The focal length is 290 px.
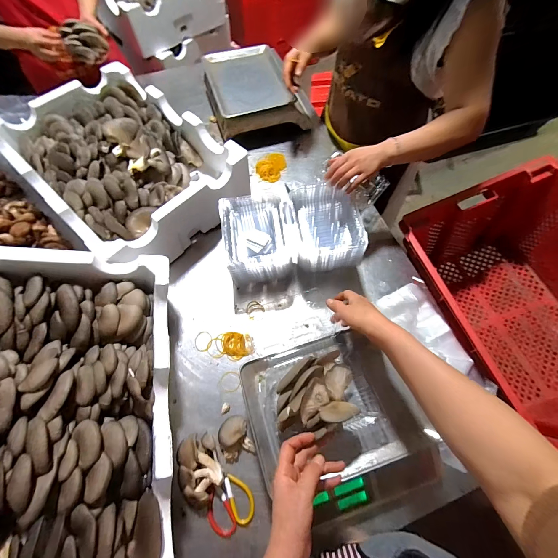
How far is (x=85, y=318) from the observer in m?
0.55

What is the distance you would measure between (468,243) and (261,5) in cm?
199.8

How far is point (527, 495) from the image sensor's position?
284 millimetres

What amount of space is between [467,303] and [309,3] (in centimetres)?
201.5

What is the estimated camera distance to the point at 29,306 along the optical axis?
527 mm

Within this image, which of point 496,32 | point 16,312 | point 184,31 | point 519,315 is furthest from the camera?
point 184,31

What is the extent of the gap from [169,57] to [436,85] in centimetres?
101.5

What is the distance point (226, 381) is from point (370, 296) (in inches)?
15.70

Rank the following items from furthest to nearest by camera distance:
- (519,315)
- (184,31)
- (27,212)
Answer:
(184,31) > (519,315) > (27,212)

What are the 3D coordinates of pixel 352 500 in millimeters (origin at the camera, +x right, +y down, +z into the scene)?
(131, 398, 525)

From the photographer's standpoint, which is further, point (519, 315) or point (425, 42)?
point (519, 315)

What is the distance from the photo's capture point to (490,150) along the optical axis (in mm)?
1846

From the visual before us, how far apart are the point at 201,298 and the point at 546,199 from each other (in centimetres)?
94.4

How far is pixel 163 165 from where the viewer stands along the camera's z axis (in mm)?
738

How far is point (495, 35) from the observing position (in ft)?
1.91

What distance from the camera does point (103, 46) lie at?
3.018ft

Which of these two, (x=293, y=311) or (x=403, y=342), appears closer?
(x=403, y=342)

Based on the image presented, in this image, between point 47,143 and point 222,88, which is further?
point 222,88

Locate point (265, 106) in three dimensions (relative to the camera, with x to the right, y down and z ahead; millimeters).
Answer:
(-41, -519, 882)

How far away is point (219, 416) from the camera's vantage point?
62.2cm

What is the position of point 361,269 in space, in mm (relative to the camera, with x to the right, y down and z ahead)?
(217, -26, 771)

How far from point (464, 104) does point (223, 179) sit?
0.55 meters

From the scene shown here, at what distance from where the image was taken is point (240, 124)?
2.972 feet
